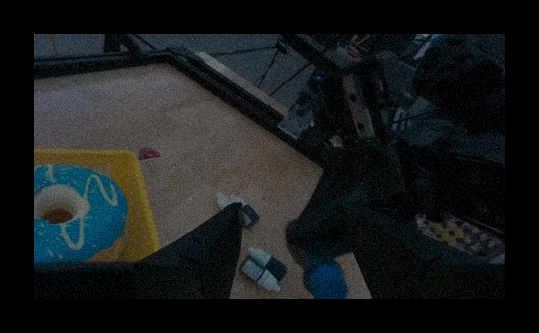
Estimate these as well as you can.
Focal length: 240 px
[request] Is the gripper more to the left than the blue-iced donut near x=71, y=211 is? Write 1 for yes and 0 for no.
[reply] 0
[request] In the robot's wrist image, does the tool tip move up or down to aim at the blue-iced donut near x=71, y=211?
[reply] Down.
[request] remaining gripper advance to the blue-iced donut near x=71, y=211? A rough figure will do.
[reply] 2 inches.
